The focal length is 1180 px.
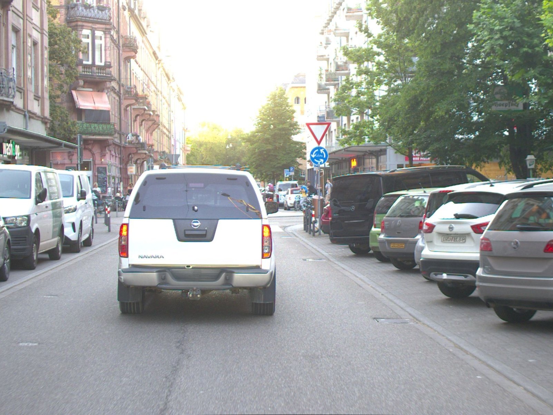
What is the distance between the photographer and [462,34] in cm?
3538

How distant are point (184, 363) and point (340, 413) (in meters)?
2.60

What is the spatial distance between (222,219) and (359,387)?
4.19 metres

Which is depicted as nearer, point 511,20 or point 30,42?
point 511,20

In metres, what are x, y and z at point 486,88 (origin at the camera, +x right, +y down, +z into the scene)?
(6.15, -3.47, 34.64)

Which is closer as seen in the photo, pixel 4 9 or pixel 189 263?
pixel 189 263

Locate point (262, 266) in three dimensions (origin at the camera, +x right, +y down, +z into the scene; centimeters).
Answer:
(-16, 64, 1310)

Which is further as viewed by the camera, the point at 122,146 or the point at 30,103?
the point at 122,146

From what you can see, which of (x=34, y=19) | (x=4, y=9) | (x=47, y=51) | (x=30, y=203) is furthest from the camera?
(x=47, y=51)

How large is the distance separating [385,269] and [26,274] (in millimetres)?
6736

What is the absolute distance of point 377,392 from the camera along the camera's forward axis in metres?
9.21

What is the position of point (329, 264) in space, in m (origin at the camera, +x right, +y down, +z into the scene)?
(1.11, 1.18, 24.69)

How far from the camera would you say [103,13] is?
7069 centimetres

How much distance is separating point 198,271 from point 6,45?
92.9ft

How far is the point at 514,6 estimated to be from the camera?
34461 millimetres

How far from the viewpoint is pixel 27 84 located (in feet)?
127

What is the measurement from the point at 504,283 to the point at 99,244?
64.0ft

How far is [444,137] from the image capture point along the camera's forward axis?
36.2m

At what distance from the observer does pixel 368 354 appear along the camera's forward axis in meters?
11.2

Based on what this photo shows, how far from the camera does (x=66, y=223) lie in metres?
23.9

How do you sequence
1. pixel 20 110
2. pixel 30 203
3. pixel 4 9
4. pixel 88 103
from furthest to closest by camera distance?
pixel 88 103 > pixel 20 110 > pixel 4 9 > pixel 30 203

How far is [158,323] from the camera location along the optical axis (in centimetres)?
1356

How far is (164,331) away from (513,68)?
2506 centimetres
